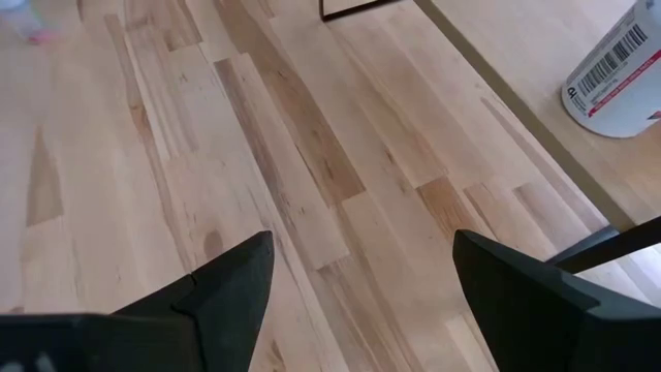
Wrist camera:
Input: What's the camera's distance to the white-capped white bottle at <611, 88>?
A) 169 mm B) 90 mm
Output: A
Input: Exercise: find the lateral displacement from the fingertips to the white-capped white bottle at <611, 88>.
A) right 130 mm B) left 130 mm
Output: A
Input: up or down, gripper frame, gripper line to the white-capped white bottle at <611, 88>, how far
A) down 43 mm B) up 43 mm
Output: B
